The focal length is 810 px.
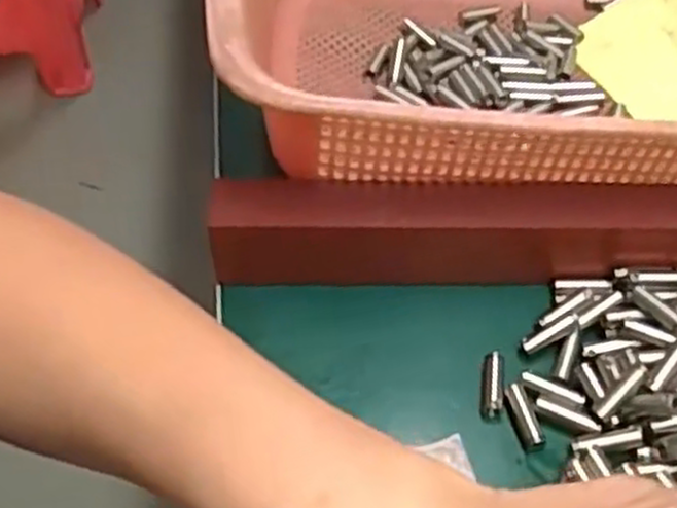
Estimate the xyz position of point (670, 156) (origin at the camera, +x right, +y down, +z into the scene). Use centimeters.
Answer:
(13.7, -4.0, 32.1)

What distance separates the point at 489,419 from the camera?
0.30m

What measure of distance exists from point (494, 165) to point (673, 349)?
10.2cm

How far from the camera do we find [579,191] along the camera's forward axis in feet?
1.09

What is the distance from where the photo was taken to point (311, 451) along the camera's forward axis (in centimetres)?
21.5

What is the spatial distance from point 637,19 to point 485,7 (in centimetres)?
8.8

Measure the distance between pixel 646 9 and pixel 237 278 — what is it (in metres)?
0.28

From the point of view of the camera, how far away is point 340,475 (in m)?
0.21

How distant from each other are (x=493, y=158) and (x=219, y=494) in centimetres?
17.7

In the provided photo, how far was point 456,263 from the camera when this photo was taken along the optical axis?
0.34m

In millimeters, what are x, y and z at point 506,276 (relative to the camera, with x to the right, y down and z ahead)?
(72, 9, 341)

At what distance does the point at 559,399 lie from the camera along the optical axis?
304 millimetres

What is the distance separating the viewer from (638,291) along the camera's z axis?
31.7 cm

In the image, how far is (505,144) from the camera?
1.043ft

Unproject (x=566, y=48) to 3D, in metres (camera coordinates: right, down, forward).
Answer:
(0.129, -0.116, 0.443)

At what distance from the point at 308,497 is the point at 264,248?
5.52 inches

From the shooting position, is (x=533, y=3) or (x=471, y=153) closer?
(x=471, y=153)

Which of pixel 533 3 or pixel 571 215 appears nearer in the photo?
pixel 571 215

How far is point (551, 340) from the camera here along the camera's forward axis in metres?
0.32

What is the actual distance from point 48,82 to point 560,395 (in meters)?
1.48
